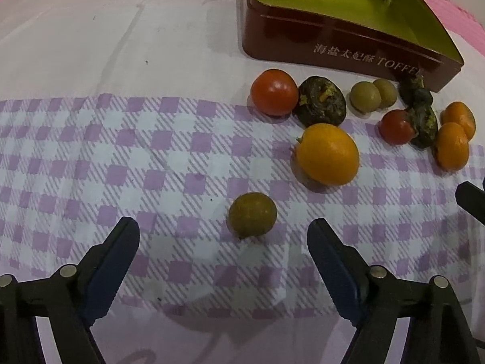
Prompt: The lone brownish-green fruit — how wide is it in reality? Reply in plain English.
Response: From the image, the width of the lone brownish-green fruit is estimated at 2.7 cm.

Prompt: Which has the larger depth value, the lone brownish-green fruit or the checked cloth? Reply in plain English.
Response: Seen from the camera, of the lone brownish-green fruit and the checked cloth the further one is the checked cloth.

